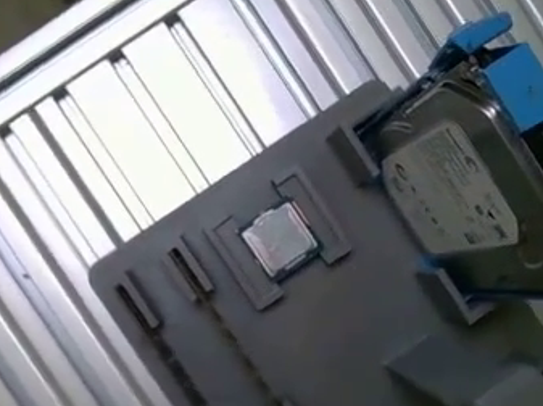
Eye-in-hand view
The distance from the camera to the grey parts holder at (269,298) is 14.1 inches.
Measured across, the small silver chip at (281,239) comes to 1.3 inches.
